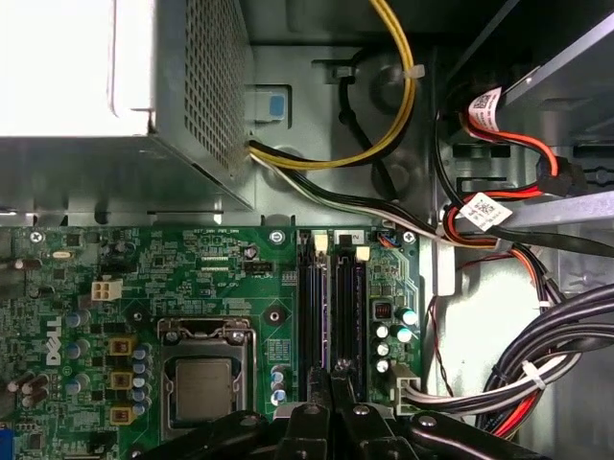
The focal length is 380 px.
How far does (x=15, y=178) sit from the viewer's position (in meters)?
0.11

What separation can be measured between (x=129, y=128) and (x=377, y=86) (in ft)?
0.61

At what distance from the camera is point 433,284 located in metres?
0.22

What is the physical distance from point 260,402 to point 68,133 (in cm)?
17.7

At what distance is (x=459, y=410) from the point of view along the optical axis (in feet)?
0.54

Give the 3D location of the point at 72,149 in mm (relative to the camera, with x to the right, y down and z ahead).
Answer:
(-49, -18, 79)

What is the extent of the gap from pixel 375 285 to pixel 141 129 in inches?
6.40

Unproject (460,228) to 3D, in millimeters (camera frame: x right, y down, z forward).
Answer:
(76, -3, 186)

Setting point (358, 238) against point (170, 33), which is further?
point (358, 238)

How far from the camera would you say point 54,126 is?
6.9 centimetres

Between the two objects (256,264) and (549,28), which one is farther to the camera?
(256,264)

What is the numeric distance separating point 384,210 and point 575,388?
0.16m

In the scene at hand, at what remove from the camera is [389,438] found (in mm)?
86

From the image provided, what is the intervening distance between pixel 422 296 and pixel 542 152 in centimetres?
10.5

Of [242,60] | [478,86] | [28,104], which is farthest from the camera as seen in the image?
[242,60]

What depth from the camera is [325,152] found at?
0.730 feet

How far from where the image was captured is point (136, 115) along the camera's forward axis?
69 mm

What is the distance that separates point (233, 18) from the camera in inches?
6.07

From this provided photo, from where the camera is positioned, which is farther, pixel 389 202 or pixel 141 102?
pixel 389 202

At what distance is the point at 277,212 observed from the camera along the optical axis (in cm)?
22.0

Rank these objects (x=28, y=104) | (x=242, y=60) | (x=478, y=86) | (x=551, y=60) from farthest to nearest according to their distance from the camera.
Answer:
(x=242, y=60)
(x=478, y=86)
(x=551, y=60)
(x=28, y=104)

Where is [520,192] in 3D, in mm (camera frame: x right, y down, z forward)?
(87, -18, 154)

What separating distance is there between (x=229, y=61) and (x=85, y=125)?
91 millimetres
